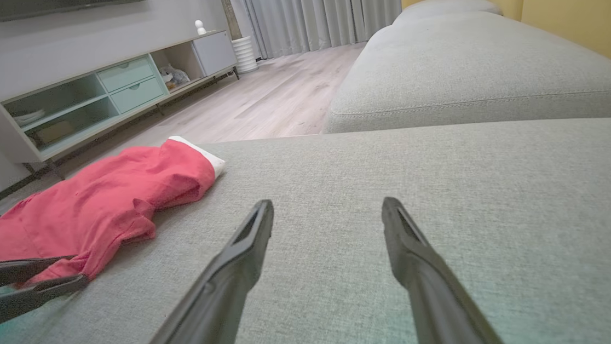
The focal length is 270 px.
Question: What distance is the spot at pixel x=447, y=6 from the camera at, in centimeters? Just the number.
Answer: 158.5

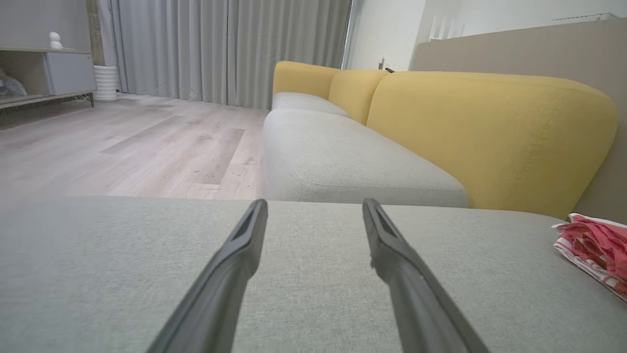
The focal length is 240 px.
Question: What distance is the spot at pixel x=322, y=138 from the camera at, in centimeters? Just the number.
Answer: 83.9

